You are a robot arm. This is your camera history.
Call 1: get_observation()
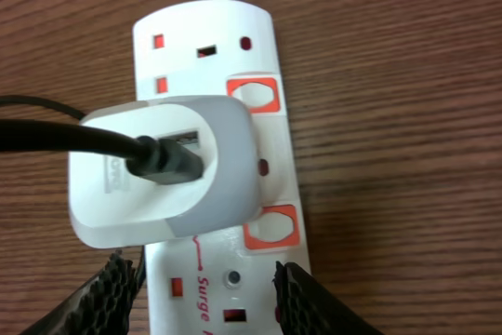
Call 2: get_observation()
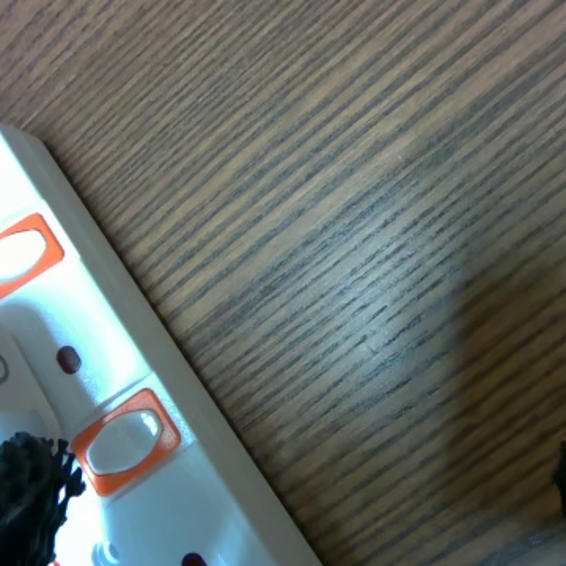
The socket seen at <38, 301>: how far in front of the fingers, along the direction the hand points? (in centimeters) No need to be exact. About 4 centimetres.
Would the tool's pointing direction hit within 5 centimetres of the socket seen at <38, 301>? No.
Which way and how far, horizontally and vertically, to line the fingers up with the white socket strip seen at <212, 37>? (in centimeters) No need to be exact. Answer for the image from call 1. Right by 0 centimetres / up by 7 centimetres.
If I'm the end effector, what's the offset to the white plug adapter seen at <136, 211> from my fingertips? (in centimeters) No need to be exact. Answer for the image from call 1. Left by 2 centimetres / up by 2 centimetres / forward by 1 centimetre.
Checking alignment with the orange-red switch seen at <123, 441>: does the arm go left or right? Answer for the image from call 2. Left.
